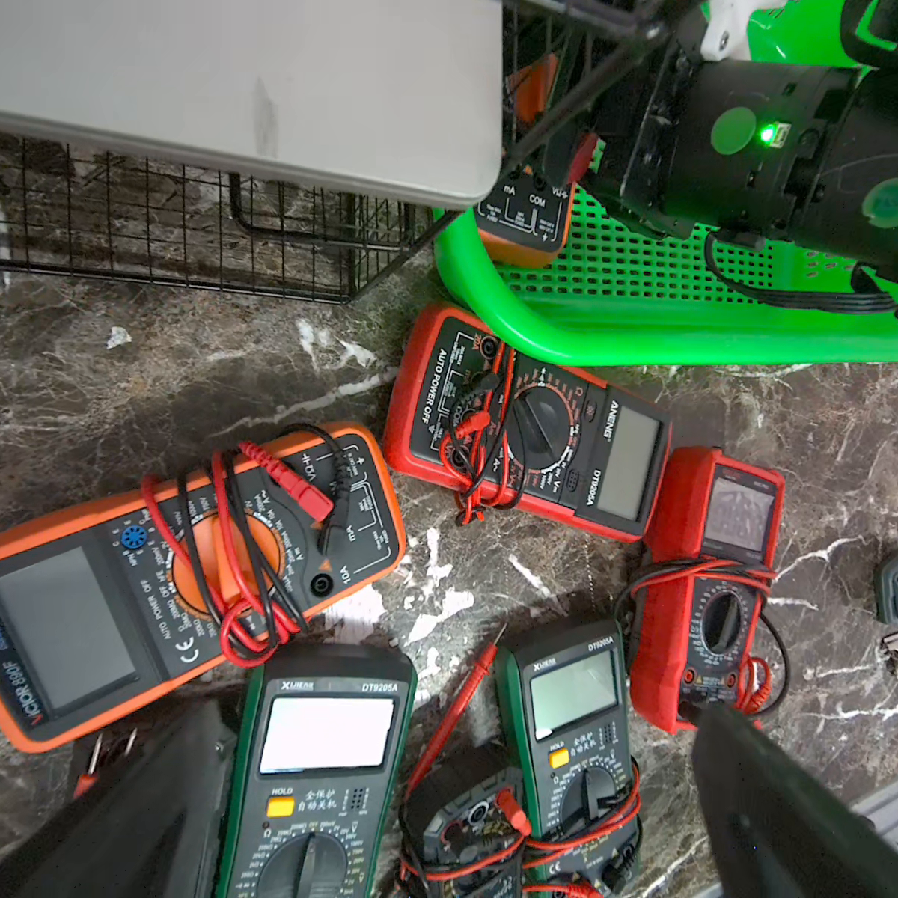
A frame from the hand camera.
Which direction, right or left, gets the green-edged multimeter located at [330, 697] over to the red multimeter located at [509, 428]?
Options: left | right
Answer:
right
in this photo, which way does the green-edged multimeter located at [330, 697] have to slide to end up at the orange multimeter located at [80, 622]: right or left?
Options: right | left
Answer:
left
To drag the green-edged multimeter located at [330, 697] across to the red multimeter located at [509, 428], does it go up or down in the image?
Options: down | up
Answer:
up
